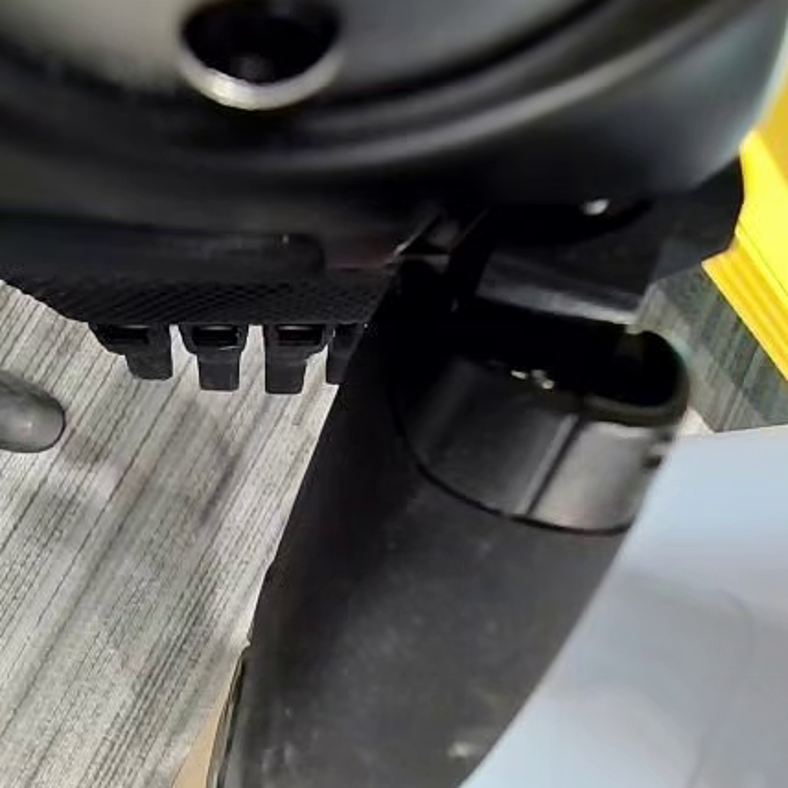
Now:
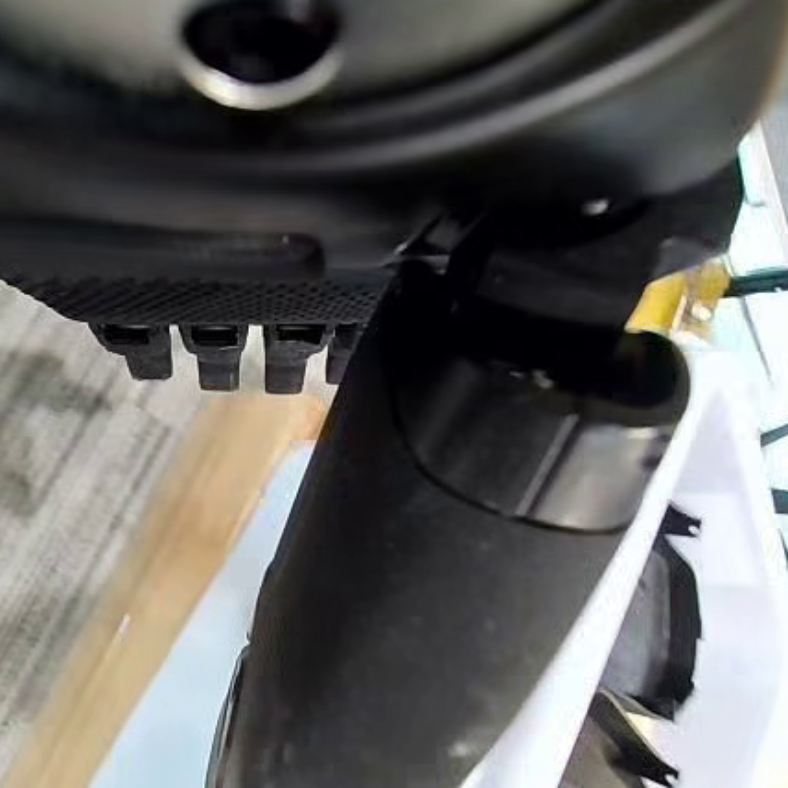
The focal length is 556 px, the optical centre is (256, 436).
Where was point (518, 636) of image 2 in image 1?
on the gripper
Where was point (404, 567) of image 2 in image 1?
on the gripper
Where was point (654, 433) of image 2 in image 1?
on the gripper
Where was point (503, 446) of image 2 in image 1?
on the gripper
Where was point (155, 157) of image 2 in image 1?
on the gripper
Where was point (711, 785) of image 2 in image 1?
out of view
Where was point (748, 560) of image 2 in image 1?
out of view
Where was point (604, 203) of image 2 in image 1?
on the gripper
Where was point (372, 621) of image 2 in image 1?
on the gripper
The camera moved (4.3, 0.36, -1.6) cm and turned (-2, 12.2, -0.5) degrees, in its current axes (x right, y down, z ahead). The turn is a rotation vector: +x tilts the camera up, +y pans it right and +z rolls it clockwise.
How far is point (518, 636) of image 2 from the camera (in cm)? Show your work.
Match in image 1: it moves with the camera, so can't triangulate
Depth by eye ≈ 7.0 cm
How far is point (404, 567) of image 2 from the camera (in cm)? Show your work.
Match in image 1: it moves with the camera, so can't triangulate
Depth by eye ≈ 6.8 cm
